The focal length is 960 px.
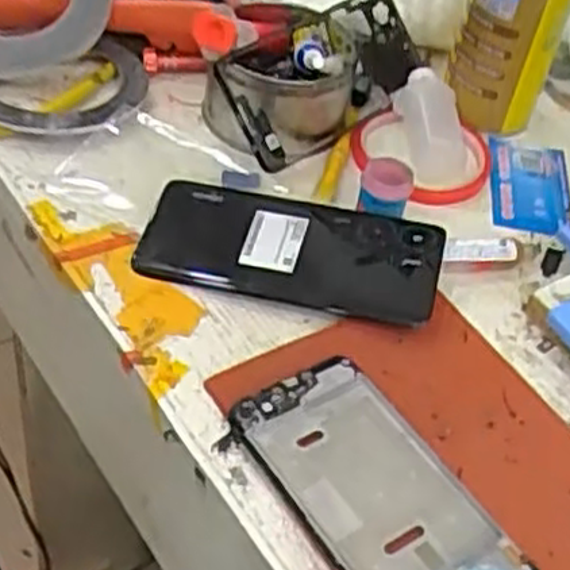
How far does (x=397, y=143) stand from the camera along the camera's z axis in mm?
612

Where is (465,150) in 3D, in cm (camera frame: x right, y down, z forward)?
(11.8, -8.8, 62.5)

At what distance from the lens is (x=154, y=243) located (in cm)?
53.0

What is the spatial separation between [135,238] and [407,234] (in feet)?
0.499

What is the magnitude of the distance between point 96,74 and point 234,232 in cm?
18.3

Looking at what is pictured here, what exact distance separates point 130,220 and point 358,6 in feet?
0.736

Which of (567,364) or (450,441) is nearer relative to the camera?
(450,441)

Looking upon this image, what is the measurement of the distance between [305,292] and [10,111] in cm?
22.4

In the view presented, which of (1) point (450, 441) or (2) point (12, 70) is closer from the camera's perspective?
(1) point (450, 441)

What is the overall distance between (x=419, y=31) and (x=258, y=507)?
401mm

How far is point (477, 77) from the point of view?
0.632 meters

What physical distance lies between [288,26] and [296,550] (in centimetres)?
35.8

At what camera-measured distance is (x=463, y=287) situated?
55.0cm

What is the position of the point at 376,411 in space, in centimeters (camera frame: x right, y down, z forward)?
(4.4, 6.1, 46.8)

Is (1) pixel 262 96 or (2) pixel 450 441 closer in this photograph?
(2) pixel 450 441

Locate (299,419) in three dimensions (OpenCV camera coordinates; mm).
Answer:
(7, 64, 457)

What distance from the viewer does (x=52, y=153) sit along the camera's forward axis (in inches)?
22.86

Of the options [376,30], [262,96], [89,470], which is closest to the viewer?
[262,96]

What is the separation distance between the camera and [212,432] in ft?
1.489

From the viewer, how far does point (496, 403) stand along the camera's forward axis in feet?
1.576

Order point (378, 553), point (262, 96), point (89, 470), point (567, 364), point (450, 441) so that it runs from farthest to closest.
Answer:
1. point (89, 470)
2. point (262, 96)
3. point (567, 364)
4. point (450, 441)
5. point (378, 553)

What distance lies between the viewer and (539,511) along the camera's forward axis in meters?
0.441

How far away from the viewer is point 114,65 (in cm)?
64.3
